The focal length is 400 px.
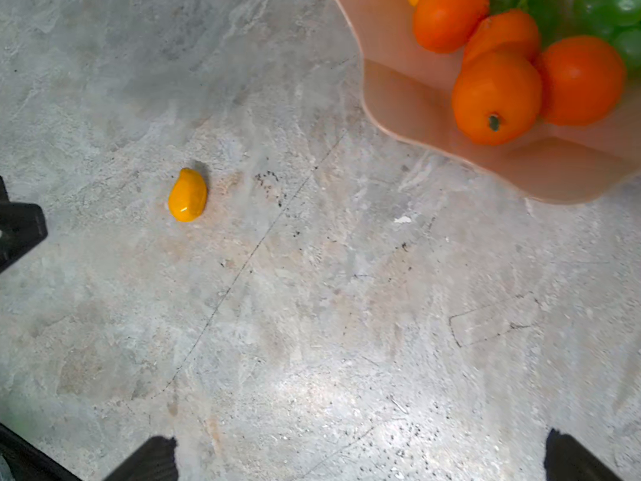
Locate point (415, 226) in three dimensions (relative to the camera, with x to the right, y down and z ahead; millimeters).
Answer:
(65, -9, 262)

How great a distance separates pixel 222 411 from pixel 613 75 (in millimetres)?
323

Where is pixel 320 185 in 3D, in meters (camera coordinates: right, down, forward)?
(0.002, -0.038, 0.290)

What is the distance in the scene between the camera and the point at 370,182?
275 mm

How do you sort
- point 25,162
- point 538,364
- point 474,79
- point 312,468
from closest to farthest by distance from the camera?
point 474,79, point 538,364, point 312,468, point 25,162

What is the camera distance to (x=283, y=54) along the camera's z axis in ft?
1.000

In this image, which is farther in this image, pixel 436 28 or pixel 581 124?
pixel 436 28

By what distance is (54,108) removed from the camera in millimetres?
406

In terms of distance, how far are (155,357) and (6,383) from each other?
190mm

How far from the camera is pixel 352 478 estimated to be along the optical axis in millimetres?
277

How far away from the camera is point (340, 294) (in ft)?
0.928

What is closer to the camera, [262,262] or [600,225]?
[600,225]

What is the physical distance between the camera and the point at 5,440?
1.376 feet

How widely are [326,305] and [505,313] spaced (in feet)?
0.393

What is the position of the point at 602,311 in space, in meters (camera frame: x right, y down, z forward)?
(0.163, 0.038, 0.216)

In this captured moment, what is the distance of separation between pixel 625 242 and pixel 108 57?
430 mm

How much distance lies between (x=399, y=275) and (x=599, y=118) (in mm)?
141

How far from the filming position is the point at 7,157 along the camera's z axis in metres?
0.432

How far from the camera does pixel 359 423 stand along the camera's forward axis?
0.904ft

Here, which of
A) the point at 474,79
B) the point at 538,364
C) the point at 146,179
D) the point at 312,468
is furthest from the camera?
the point at 146,179

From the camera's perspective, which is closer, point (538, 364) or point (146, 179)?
point (538, 364)

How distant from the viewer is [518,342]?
0.235m

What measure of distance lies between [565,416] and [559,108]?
0.164m
